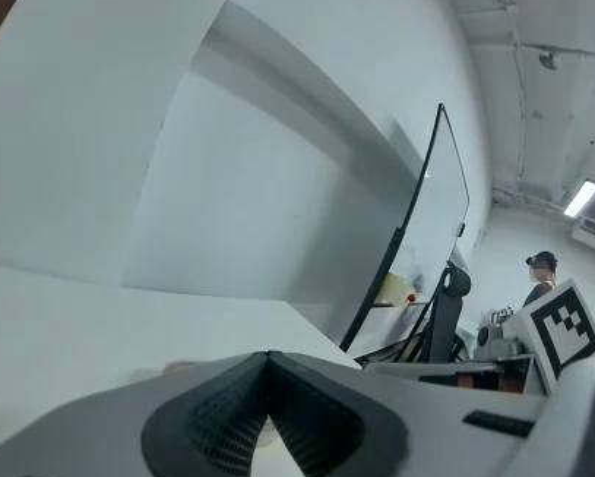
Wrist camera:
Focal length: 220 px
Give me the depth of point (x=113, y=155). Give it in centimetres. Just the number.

30.3

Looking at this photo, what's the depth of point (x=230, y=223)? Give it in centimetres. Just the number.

69.3

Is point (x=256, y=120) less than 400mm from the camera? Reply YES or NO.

NO

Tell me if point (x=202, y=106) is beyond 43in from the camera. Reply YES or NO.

NO

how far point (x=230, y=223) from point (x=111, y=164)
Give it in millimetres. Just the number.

414

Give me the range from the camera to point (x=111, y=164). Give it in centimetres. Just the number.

30.5

